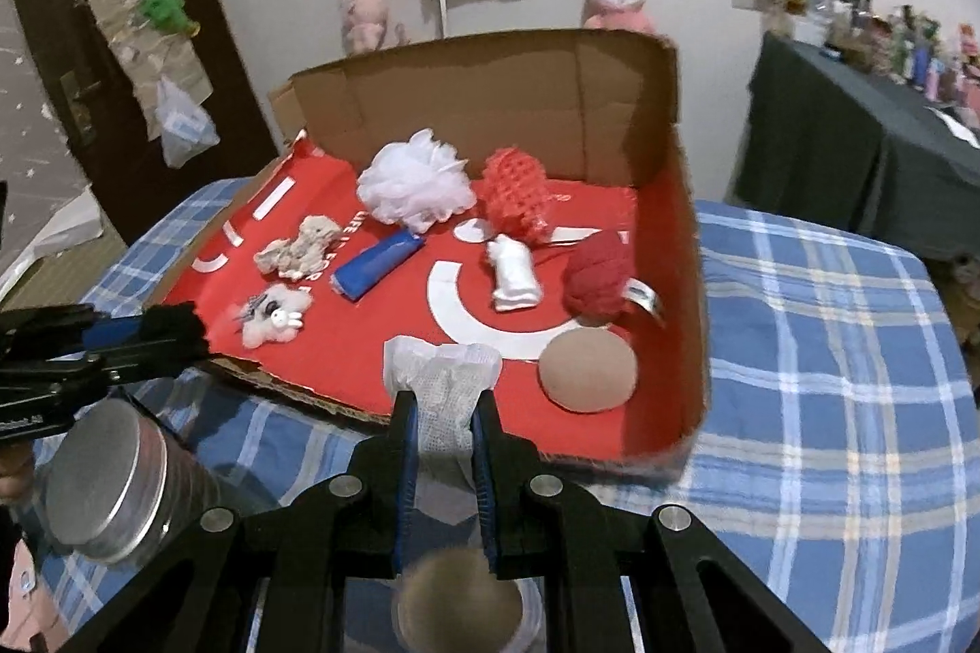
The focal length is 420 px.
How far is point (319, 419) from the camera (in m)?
0.229
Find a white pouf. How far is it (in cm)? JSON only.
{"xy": [415, 181], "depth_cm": 30.7}
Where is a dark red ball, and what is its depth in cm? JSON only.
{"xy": [601, 275], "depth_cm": 22.8}
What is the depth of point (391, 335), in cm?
27.0
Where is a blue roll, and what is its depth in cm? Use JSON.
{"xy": [377, 265], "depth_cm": 30.5}
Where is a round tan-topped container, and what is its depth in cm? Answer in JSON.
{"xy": [464, 612], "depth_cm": 9.1}
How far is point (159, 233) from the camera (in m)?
0.519
